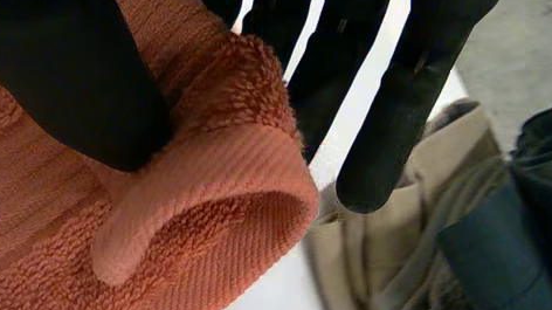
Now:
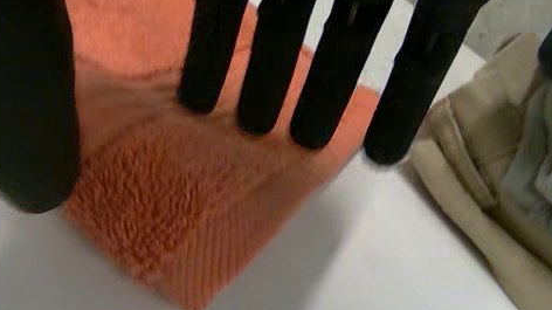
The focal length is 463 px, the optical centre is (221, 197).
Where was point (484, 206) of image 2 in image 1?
[358, 298]
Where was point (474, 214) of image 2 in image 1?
[345, 306]
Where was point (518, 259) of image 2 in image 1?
out of view
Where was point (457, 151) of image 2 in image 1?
[353, 246]
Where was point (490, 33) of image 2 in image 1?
[472, 43]
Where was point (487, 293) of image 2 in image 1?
out of view
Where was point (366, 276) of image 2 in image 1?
out of view
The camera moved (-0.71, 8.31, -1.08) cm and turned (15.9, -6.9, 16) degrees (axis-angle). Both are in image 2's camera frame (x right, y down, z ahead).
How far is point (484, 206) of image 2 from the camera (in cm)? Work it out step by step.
In image 1: (358, 298)
Lens distortion: small
With the camera's turn undone = (358, 298) rotated by (-15.9, 6.9, -16) degrees = (484, 394)
Disparity in y = 394 - 206 = 188 px
Pixels from centre = 394 - 197 = 197 px
Depth = (focal length * move down - pixels from centre * move ahead) / disparity = (463 * 8.31 - 197 * (-1.08)) / 188 = (3847.53 - (-212.76)) / 188 = 4060.29 / 188 = 21.6 cm
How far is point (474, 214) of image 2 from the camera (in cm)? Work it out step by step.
In image 1: (345, 306)
Lens distortion: small
With the camera's turn undone = (345, 306) rotated by (-15.9, 6.9, -16) degrees = (473, 407)
Disparity in y = 407 - 214 = 193 px
Pixels from centre = 407 - 197 = 210 px
Depth = (focal length * move down - pixels from centre * move ahead) / disparity = (463 * 8.31 - 210 * (-1.08)) / 193 = (3847.53 - (-226.8)) / 193 = 4074.33 / 193 = 21.1 cm
